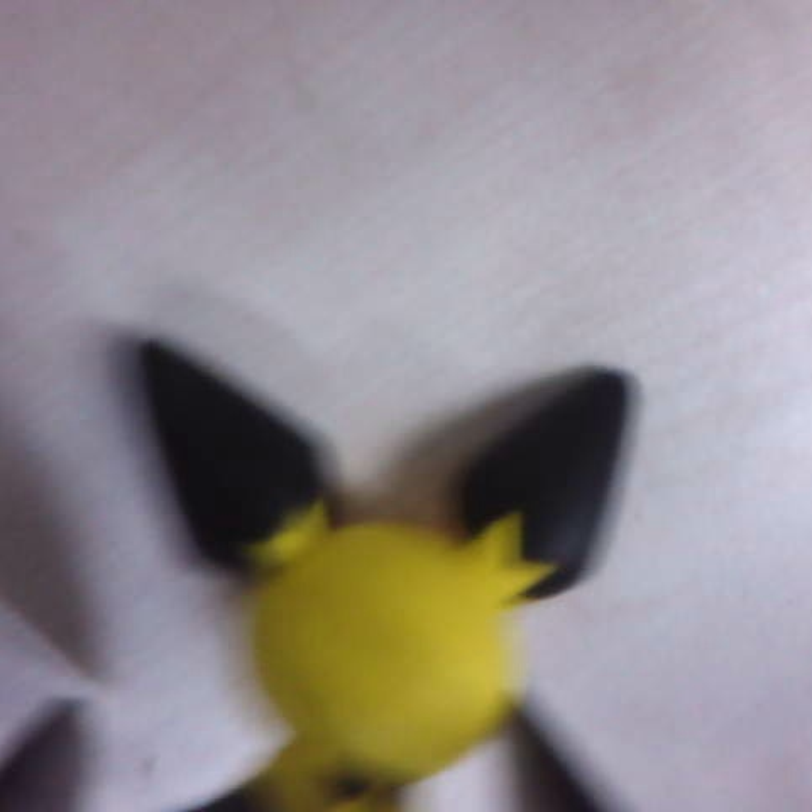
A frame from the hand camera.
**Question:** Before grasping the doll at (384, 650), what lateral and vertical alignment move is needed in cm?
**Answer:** right by 1.1cm and up by 1.7cm

